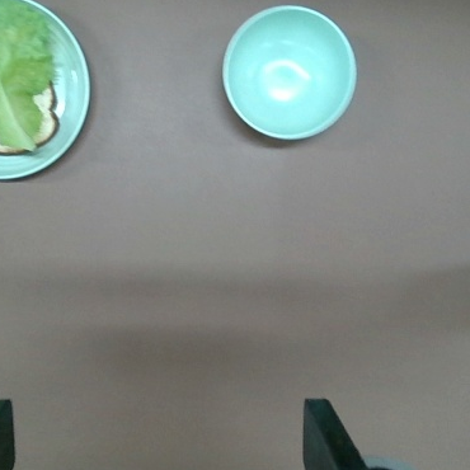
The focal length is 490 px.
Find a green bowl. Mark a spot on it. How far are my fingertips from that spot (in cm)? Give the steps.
Where the fingertips would meet: at (159, 410), depth ~ 16.4 cm
Green bowl: at (290, 60), depth ~ 54.1 cm
Ahead = object depth - fingertip depth = 54.1 - 16.4 = 37.7 cm
Right of the fingertips ~ 12.0 cm
Down from the fingertips ~ -24.3 cm
Straight-line distance = sqrt(ahead**2 + right**2 + down**2) = sqrt(37.7**2 + 12.0**2 + (-24.3)**2) = 46.4 cm
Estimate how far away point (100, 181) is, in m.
0.565
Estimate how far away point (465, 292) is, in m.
0.580
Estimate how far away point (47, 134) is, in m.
0.545
